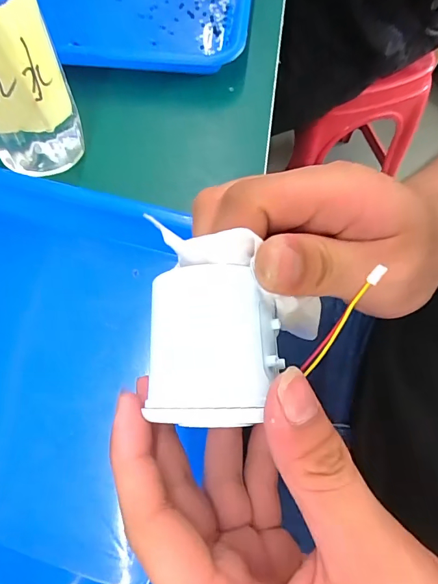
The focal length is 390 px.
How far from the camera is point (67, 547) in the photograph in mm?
207

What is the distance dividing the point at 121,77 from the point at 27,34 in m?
0.143

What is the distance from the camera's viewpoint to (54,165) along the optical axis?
0.317m

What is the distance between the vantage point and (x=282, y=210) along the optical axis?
15.1 cm

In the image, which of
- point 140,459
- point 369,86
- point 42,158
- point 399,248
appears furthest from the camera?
point 369,86

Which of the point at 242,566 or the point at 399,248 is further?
the point at 399,248

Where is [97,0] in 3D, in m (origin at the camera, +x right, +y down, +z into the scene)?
(-0.123, -0.283, 0.401)

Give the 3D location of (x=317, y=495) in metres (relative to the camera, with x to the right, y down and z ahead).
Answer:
(0.030, 0.064, 0.120)

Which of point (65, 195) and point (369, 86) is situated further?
point (369, 86)

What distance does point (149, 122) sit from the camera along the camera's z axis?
0.353 m

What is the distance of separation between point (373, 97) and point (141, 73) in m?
0.586

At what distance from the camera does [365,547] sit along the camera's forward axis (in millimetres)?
113

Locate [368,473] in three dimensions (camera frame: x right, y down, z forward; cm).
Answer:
(9.5, 12.0, 25.6)

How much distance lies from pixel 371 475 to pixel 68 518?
191 millimetres

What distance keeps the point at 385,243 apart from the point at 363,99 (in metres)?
0.747

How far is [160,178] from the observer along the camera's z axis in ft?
1.073

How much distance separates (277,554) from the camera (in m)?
0.153

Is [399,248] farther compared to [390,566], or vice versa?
[399,248]

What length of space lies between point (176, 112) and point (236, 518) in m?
0.326

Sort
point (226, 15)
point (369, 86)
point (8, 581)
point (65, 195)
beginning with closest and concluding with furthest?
point (8, 581) → point (65, 195) → point (226, 15) → point (369, 86)

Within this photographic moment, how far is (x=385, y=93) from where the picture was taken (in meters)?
0.803

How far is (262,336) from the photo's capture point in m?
0.146

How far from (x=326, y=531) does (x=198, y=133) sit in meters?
0.315
